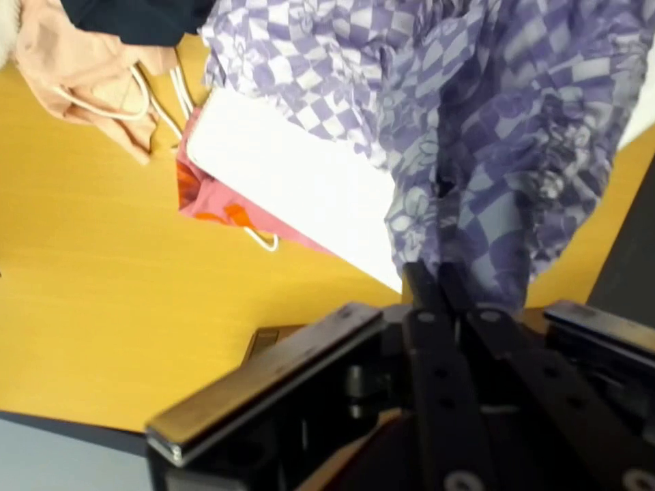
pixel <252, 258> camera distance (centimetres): 72
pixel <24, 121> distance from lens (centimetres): 64
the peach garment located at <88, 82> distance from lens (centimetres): 57
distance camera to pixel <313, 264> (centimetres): 71
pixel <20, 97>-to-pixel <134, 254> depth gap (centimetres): 14
